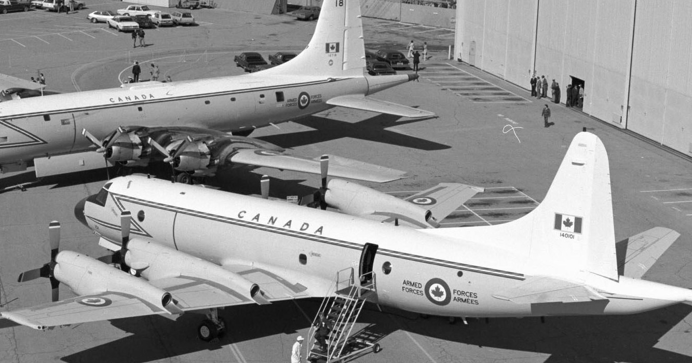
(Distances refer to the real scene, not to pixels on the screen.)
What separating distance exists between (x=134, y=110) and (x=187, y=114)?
254 centimetres

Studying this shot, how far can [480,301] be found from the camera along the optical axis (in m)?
25.3

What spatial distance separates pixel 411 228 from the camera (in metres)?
28.0

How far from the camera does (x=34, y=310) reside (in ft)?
80.7

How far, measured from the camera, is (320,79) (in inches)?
1863

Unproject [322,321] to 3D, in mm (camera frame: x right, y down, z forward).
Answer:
(-687, 4106, 26564)

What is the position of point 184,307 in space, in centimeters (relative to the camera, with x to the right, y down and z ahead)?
(-463, 359, 2580)

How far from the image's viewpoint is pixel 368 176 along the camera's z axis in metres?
35.4

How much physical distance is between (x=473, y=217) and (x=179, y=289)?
15.3m

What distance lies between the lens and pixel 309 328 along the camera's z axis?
28627 millimetres

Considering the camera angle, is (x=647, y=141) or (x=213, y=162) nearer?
(x=213, y=162)

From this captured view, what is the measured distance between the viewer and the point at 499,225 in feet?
84.4

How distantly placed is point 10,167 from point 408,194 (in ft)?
59.5

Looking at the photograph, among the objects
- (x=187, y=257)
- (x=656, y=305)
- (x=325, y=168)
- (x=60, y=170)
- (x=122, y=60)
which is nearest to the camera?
(x=656, y=305)

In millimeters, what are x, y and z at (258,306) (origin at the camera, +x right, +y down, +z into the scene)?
(-2923, 4168, 30096)

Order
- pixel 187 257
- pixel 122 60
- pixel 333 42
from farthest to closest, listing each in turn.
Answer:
pixel 122 60 → pixel 333 42 → pixel 187 257

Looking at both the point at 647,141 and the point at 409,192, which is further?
the point at 647,141

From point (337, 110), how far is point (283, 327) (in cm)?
2957

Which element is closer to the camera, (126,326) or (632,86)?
(126,326)

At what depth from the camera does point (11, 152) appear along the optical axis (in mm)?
40098

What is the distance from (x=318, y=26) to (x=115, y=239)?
2027 cm

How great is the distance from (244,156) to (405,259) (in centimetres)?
1500

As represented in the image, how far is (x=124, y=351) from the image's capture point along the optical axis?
88.6 feet
